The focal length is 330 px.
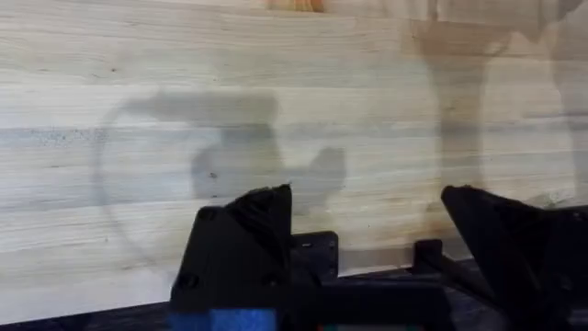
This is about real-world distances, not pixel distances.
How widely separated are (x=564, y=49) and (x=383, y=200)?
37.8cm

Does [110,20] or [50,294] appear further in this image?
[50,294]

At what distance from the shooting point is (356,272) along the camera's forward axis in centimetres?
49.4

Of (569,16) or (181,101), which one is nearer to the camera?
(181,101)

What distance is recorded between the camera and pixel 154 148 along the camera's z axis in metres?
0.397

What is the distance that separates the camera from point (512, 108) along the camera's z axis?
0.517 m

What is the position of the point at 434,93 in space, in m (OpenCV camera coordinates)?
(0.204, -0.108, 0.479)

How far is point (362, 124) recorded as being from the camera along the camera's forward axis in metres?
0.459

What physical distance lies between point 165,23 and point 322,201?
0.957 feet

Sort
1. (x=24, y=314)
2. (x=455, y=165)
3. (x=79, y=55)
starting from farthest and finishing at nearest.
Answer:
(x=455, y=165)
(x=24, y=314)
(x=79, y=55)

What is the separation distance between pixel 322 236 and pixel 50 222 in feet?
1.077

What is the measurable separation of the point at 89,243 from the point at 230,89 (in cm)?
24.7

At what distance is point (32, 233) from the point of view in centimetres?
37.8

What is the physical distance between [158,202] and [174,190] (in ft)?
0.076

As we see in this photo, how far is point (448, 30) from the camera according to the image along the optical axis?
1.540ft

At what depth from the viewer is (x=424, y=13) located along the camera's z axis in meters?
0.456

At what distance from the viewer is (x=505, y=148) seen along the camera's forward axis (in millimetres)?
525

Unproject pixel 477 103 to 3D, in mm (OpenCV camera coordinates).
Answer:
(278, -98, 500)

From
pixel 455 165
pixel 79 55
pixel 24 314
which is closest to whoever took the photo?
pixel 79 55

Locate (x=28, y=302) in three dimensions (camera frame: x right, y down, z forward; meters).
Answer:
(-0.306, 0.155, 0.388)

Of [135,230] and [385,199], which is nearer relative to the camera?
[135,230]

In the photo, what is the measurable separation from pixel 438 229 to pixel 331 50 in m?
0.316

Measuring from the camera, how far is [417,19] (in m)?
0.456
